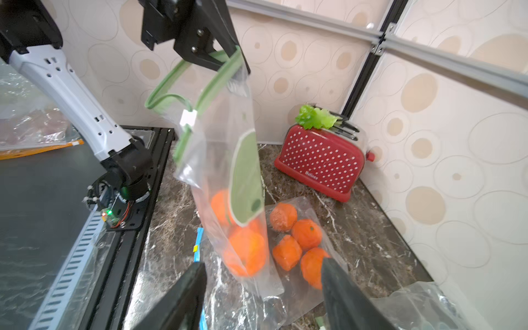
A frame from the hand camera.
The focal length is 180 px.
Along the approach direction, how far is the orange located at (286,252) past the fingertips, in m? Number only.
0.22

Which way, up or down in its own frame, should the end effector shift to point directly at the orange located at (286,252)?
down

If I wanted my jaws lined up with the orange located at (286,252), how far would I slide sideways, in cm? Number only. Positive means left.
-5

